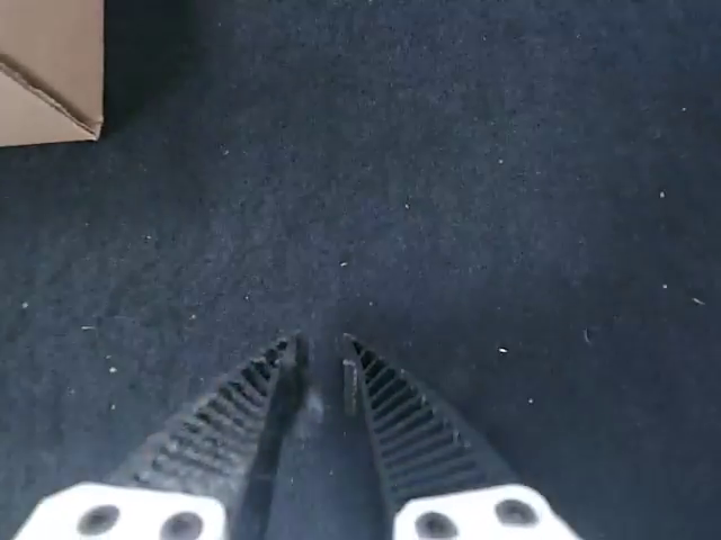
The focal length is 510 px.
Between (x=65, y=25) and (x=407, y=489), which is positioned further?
(x=65, y=25)

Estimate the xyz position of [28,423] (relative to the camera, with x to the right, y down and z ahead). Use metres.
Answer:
(-0.086, 0.042, 0.135)

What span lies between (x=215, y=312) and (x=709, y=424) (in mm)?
132

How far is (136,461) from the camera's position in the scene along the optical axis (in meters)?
0.089

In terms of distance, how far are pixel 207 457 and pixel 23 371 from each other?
3.12 inches

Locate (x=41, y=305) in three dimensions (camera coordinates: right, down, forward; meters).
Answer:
(-0.085, 0.011, 0.139)

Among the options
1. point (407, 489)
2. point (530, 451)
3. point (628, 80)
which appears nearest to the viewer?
point (407, 489)

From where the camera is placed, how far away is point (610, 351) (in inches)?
5.19

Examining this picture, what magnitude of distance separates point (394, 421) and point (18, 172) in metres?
0.128

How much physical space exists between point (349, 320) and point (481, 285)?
36mm

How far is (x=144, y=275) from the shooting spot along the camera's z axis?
0.140m

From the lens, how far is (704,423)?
13.1cm

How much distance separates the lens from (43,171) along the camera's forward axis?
0.145m

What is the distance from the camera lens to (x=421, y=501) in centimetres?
7.8

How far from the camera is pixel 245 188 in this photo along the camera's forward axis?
143mm

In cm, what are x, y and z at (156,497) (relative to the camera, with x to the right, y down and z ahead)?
(-3.0, 3.6, 7.9)

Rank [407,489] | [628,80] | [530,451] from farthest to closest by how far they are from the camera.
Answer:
1. [628,80]
2. [530,451]
3. [407,489]

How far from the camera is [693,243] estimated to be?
145 mm

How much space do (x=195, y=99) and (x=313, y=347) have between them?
81mm

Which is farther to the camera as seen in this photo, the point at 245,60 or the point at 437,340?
the point at 245,60

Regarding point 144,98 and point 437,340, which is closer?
point 437,340

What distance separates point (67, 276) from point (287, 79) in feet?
0.271

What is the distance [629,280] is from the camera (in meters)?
0.135
